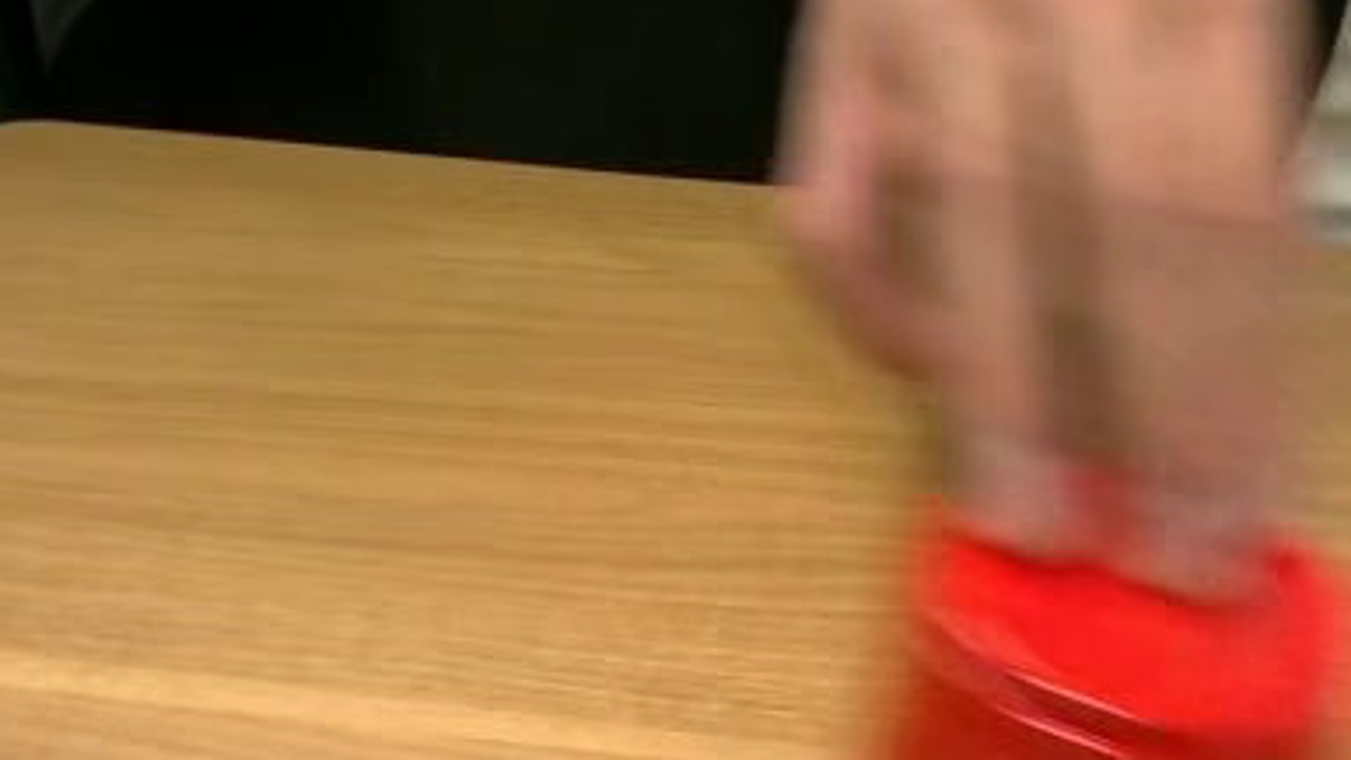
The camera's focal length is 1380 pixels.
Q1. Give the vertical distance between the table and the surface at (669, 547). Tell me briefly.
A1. Its height is 0.0 centimetres.

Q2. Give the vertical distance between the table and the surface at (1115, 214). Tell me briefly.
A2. It's 15.8 centimetres up.

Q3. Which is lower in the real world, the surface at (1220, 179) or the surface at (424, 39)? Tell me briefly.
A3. The surface at (424, 39) is lower.

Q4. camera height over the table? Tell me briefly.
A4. It's 22.9 centimetres up.

